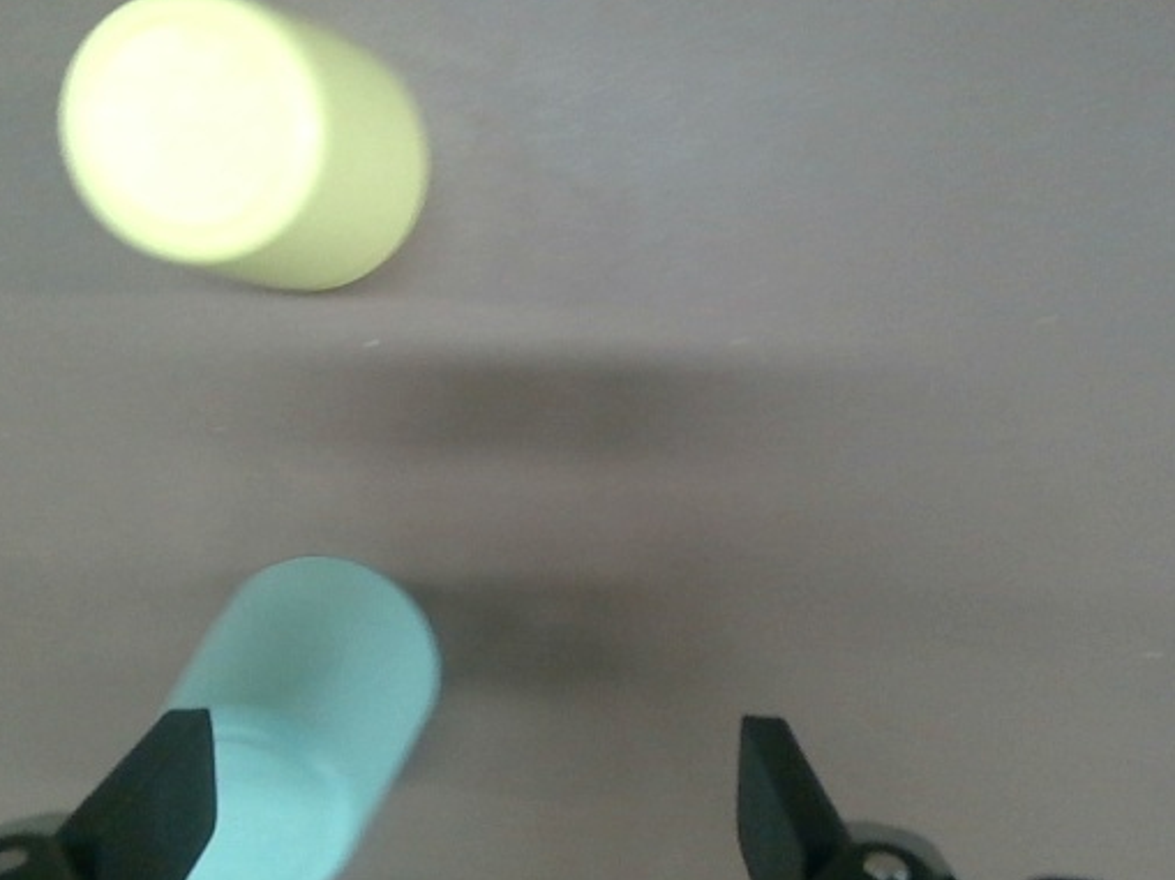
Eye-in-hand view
To slide the yellow cup at (238,137) away from the centre of the photo, which side of it should I push, left or right?

Right.

Going by the picture, should the mint cup at (308,721) be shifted right or left to make it more off-centre?

Left.

